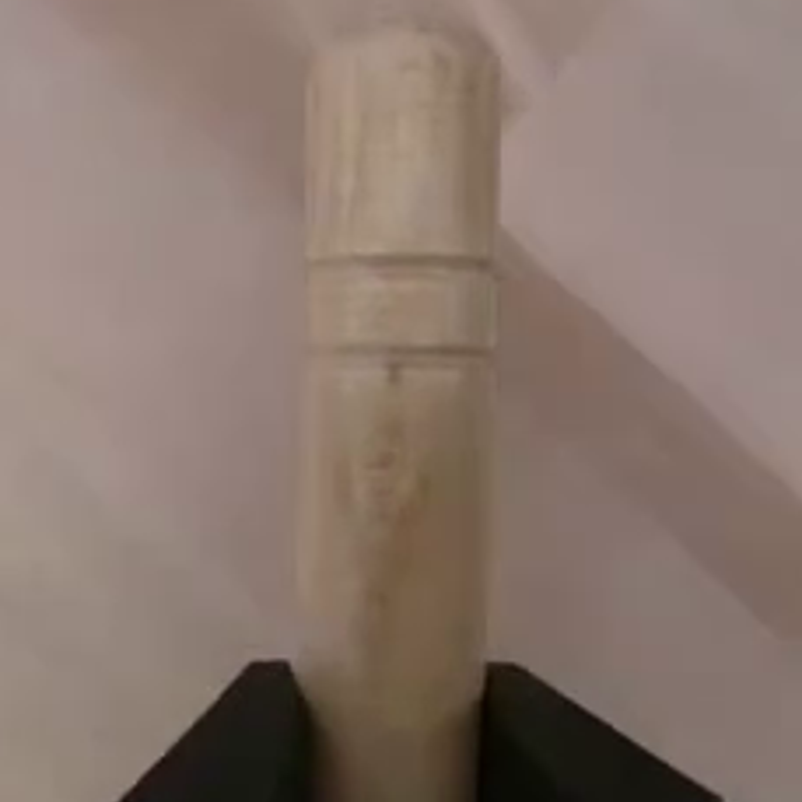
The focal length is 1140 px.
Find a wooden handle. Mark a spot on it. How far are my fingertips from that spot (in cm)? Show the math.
Where the fingertips would meet: at (391, 726), depth ≈ 11.0 cm
Wooden handle: at (390, 765), depth ≈ 9.4 cm
Ahead = object depth − fingertip depth = 9.4 − 11.0 = -1.6 cm
Right of the fingertips ≈ -0.2 cm
Down from the fingertips ≈ 0.0 cm
Total distance = √(ahead² + right² + down²) = √((-1.6)² + (-0.2)² + 0.0²) = 1.6 cm
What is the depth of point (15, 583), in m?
0.143
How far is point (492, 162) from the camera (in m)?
0.092
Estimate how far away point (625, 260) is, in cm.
13.7
